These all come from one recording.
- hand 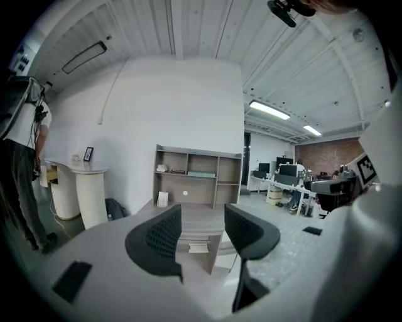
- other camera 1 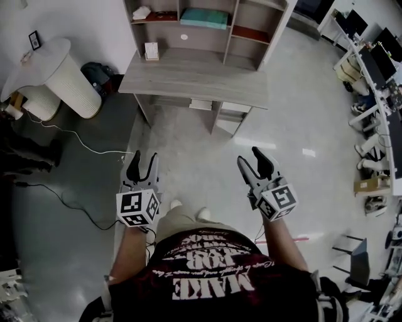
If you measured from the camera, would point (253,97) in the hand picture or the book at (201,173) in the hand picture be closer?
The book at (201,173) in the hand picture.
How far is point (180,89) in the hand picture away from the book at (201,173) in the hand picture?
41.5 inches.
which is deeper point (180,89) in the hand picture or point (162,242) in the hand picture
Point (180,89) in the hand picture.
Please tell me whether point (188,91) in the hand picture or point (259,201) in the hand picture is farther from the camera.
Point (259,201) in the hand picture.
